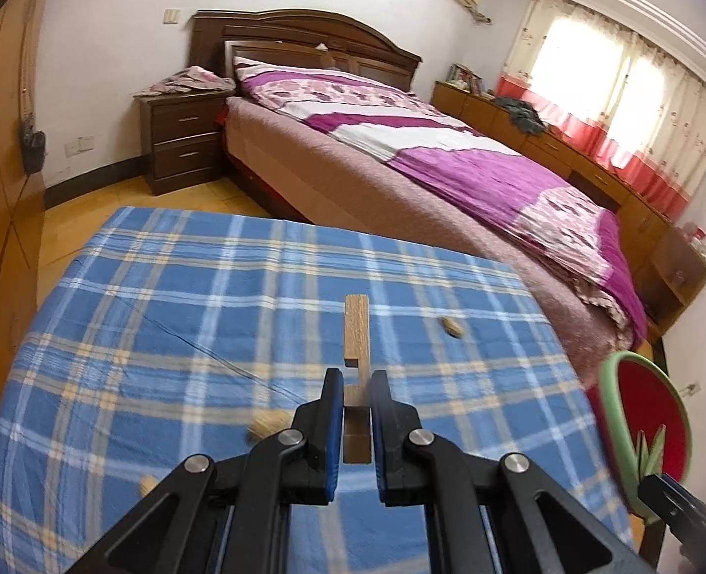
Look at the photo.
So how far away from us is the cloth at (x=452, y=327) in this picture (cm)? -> about 28.7 centimetres
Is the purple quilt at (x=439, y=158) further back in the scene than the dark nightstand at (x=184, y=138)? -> no
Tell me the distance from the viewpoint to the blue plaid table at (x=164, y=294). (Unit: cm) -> about 23.3 centimetres
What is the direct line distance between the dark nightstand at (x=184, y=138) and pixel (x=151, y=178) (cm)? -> about 27.1 centimetres
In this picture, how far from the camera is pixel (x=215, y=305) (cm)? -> about 24.1 centimetres
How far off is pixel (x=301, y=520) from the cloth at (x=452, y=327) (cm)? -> about 21.7 centimetres
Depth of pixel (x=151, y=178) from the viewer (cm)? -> about 126.8 centimetres
